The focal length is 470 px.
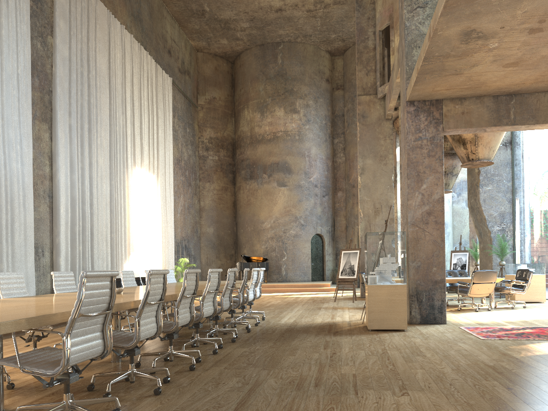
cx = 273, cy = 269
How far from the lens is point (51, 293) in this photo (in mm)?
11128

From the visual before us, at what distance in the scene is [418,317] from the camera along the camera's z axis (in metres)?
8.11

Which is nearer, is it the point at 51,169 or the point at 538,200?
the point at 51,169

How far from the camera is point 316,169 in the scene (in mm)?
22359

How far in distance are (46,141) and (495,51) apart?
31.5 feet

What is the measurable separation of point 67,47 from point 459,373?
1188 centimetres

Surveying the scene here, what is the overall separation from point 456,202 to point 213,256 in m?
12.0

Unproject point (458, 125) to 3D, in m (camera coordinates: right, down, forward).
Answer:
(3.13, -2.44, 8.00)

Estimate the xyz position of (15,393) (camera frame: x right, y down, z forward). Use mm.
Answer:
(-2187, 1048, 3975)

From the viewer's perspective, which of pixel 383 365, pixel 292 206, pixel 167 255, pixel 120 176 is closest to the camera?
pixel 383 365

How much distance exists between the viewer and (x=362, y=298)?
14.7m

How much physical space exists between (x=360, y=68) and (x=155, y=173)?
7956 millimetres

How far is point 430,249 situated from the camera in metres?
8.07

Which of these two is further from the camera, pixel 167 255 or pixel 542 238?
pixel 542 238

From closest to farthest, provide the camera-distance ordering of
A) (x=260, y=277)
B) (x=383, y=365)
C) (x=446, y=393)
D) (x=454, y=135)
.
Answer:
(x=446, y=393), (x=383, y=365), (x=260, y=277), (x=454, y=135)

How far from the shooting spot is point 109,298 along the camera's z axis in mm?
3215

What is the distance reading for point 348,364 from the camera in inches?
192

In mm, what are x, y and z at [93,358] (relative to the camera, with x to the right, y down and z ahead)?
(-1268, 626, 3302)

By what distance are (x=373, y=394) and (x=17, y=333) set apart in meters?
3.16

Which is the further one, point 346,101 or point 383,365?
point 346,101

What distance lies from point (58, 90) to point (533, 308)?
40.0 ft

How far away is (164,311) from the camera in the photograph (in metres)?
8.55

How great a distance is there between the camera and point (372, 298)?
24.0 feet
